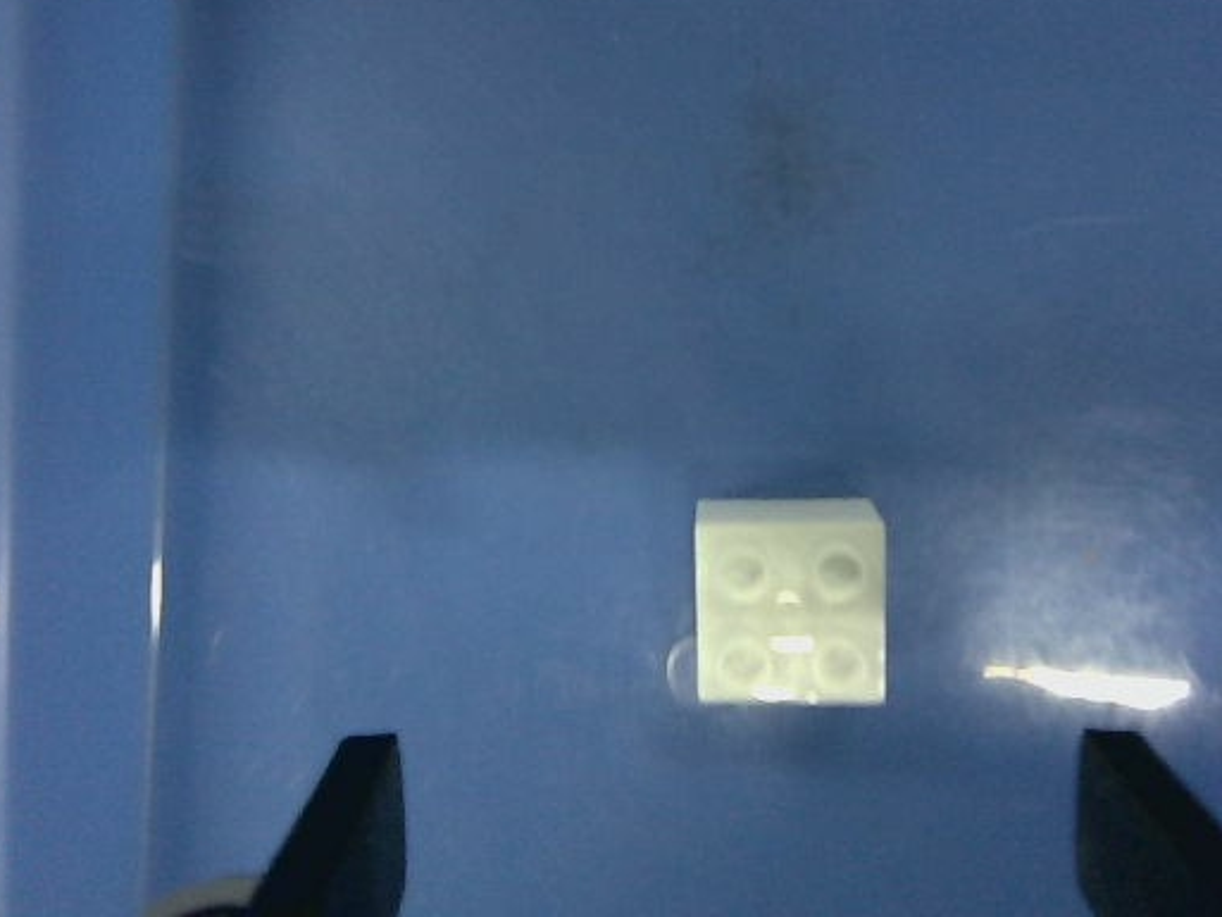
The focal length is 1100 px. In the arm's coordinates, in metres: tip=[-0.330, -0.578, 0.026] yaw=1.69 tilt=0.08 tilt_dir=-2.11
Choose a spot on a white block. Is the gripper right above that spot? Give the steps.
White block: pixel (787, 570)
Going straight down, the gripper lands at: (743, 691)
Gap right in the picture ~ 0.007 m
Gap up in the picture ~ 0.020 m
Picture right, in the arm's axes = (cos(yaw), sin(yaw)) = (cos(1.69), sin(1.69)) = (-0.119, 0.993)
Picture up, in the arm's axes = (-sin(yaw), cos(yaw)) = (-0.993, -0.119)
Move = gap right * picture right + gap up * picture up = 0.007 * (-0.119, 0.993) + 0.020 * (-0.993, -0.119) = (-0.021, 0.005) m
New position = tip + move = (-0.330, -0.578) + (-0.021, 0.005) = (-0.351, -0.573) m
Distance to move = sqrt((-0.021)**2 + 0.005**2) = 0.022 m
Lined up (within 0.02 m)? 0.022 >= 0.02, so no
